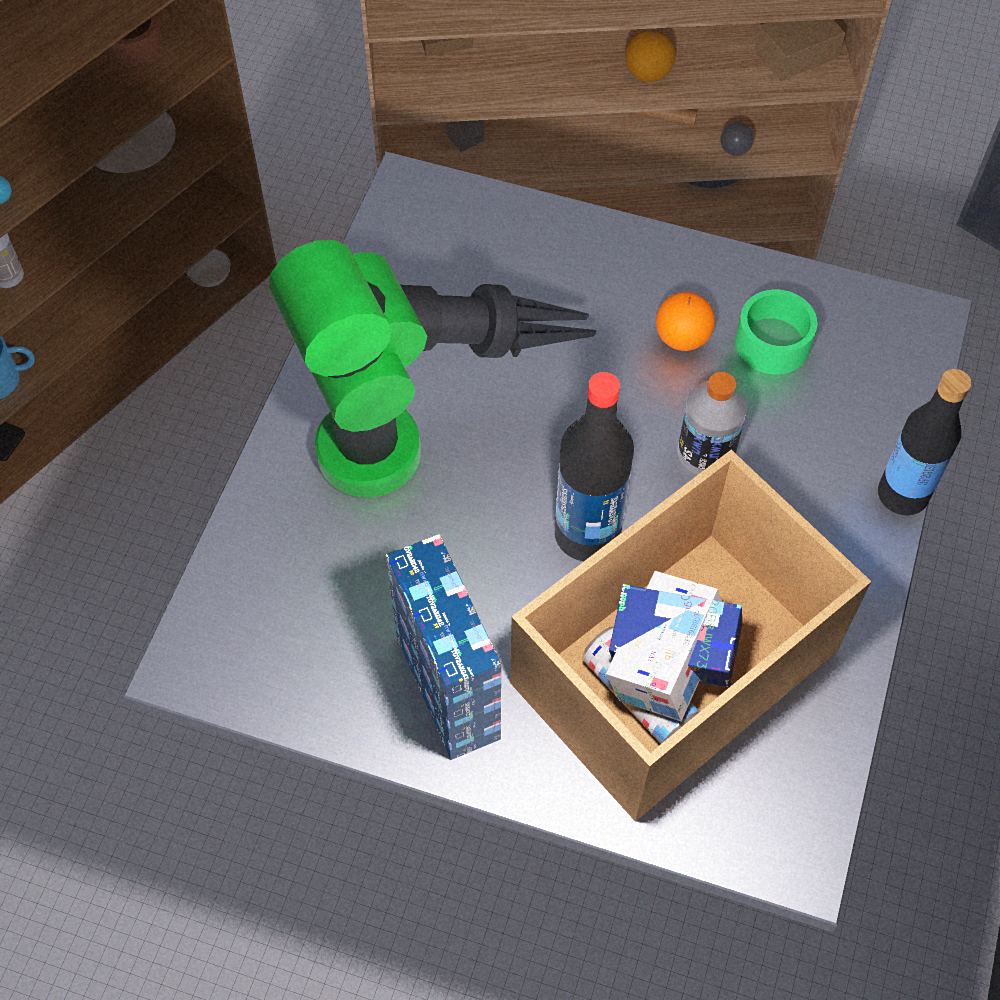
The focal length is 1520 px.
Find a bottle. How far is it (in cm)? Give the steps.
Position in the image: (925, 447)
Edge pixels: (903, 429), (952, 453)
Size in pixels = sqrt((952 - 903)^2 + (453 - 429)^2) = 55 px
Physical size: about 5.8 cm
Distance = focal length * physical size / size in pixels = 1520 * 5.8 / 55 = 160.3 cm
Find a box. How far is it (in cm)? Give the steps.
Position in the image: (663, 655)
Edge pixels: (642, 708), (685, 580)
Size in pixels = sqrt((685 - 642)^2 + (708 - 580)^2) = 135 px
Physical size: about 13.7 cm
Distance = focal length * physical size / size in pixels = 1520 * 13.7 / 135 = 154.3 cm
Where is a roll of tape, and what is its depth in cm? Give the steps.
Position in the image: (783, 311)
Edge pixels: (763, 372), (787, 291)
Size in pixels = sqrt((787 - 763)^2 + (372 - 291)^2) = 84 px
Physical size: about 10.5 cm
Distance = focal length * physical size / size in pixels = 1520 * 10.5 / 84 = 190.0 cm
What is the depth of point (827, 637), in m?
1.56
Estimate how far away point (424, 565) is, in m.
1.48
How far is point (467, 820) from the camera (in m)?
2.38
